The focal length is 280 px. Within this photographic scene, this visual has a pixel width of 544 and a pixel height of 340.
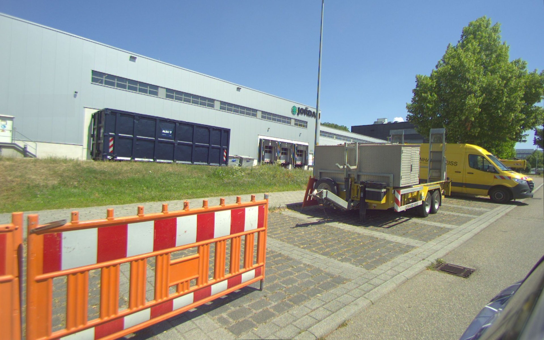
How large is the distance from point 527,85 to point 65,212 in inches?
744

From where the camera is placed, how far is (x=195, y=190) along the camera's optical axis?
10.2 meters

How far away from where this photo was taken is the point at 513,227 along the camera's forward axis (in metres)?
7.12

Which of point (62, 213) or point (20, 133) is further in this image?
point (20, 133)

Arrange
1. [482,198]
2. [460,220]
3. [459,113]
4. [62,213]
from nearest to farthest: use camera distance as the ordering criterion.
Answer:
[62,213] < [460,220] < [482,198] < [459,113]

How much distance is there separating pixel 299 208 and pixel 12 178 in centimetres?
890

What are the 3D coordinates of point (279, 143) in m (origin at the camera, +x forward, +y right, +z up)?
(44.38, 1.76, 3.49)

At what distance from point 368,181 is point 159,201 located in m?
5.96

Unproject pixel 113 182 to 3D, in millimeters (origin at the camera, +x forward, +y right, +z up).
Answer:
(10105, -5562, -557)

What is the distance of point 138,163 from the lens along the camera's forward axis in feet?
42.4

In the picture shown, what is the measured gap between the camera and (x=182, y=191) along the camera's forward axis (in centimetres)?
1014

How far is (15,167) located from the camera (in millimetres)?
9436

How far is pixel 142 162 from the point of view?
43.0ft

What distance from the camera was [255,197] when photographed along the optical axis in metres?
10.1

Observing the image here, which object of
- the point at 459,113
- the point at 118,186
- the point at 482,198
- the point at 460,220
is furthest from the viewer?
the point at 459,113

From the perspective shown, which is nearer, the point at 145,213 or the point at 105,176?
the point at 145,213

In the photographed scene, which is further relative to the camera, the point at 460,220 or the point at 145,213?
the point at 460,220

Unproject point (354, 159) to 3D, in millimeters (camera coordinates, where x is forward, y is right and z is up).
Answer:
(7589, 2328, 181)

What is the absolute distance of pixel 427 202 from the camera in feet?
26.8

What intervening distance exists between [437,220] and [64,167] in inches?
493

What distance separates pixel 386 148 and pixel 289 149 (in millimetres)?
40122

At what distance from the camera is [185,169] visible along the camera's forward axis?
13.5 m

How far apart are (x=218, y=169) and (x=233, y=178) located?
1.04 metres
